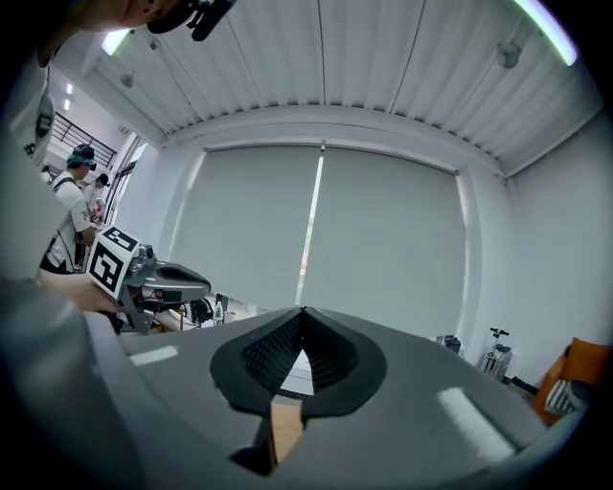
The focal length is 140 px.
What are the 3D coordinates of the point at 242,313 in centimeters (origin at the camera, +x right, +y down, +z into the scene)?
(-70.4, 81.5, 144.8)

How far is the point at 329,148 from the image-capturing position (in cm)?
150.5

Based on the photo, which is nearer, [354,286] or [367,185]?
[354,286]

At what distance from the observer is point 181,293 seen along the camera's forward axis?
166 mm

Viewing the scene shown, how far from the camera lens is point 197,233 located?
1.519m

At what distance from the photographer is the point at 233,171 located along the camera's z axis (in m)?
1.609

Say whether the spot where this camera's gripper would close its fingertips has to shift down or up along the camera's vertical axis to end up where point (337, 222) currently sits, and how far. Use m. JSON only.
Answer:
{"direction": "up", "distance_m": 0.227}

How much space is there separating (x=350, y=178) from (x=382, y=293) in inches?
46.31

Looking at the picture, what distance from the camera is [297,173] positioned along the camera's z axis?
1.486m

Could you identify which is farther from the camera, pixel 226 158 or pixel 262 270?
pixel 226 158

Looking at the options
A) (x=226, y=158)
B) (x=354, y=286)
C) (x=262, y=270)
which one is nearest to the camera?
(x=354, y=286)

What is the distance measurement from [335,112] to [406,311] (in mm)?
2150

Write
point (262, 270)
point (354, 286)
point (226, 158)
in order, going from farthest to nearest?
point (226, 158) > point (262, 270) > point (354, 286)

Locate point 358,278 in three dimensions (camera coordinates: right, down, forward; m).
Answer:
(0.474, 0.342, 1.228)

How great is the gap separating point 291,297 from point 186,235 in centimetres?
153.4

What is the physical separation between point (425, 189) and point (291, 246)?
1.607 meters

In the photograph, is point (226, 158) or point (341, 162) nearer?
point (341, 162)

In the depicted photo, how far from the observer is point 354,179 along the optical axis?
55.11 inches

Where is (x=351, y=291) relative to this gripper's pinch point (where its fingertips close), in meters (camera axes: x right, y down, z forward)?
(0.419, 0.398, 1.109)

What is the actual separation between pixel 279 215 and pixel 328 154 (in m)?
0.898

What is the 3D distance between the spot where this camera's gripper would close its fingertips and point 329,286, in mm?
1213

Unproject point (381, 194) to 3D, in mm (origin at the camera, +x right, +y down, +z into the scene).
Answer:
(775, -471, 1340)

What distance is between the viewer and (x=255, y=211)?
1.463 m

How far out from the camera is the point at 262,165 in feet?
5.142

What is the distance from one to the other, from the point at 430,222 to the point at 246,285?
1991 mm

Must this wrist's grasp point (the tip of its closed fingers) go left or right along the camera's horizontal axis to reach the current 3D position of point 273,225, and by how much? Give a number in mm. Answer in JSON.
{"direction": "left", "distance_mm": 313}

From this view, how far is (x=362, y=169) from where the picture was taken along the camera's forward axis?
1411 millimetres
